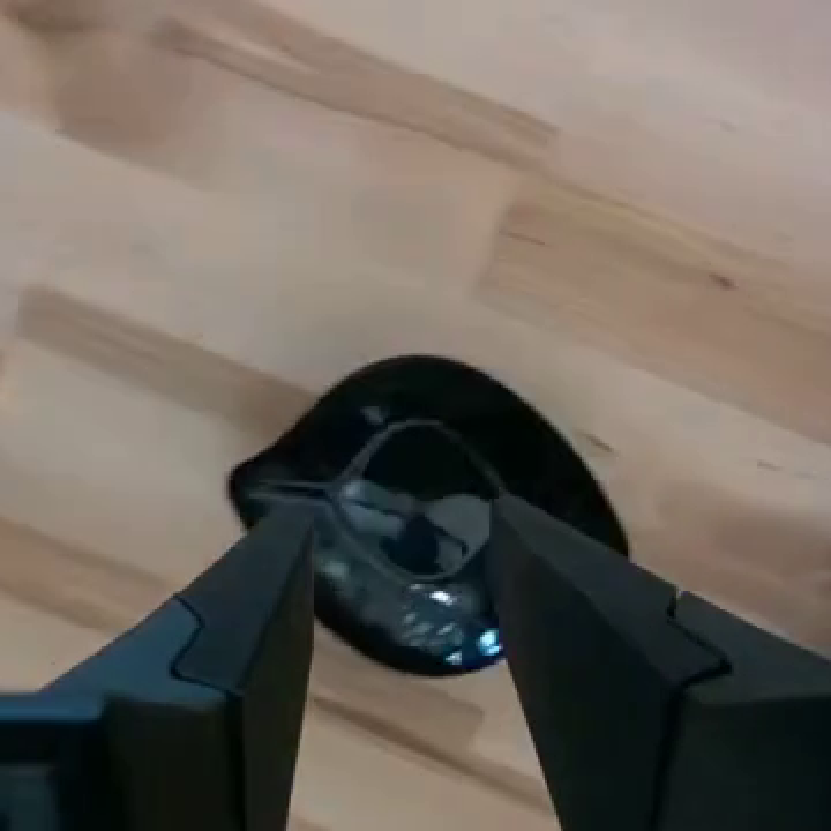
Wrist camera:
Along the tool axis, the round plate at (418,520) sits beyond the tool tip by 3.8 in.
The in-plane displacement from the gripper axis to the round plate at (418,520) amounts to 0.4 in to the right and 2.0 in down.
